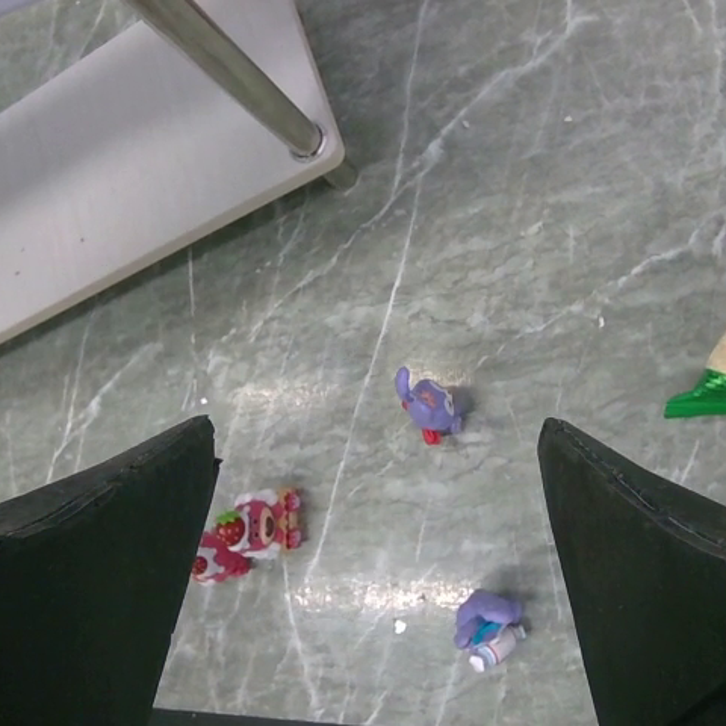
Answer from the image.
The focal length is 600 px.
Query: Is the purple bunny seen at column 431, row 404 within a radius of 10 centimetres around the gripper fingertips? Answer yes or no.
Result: No
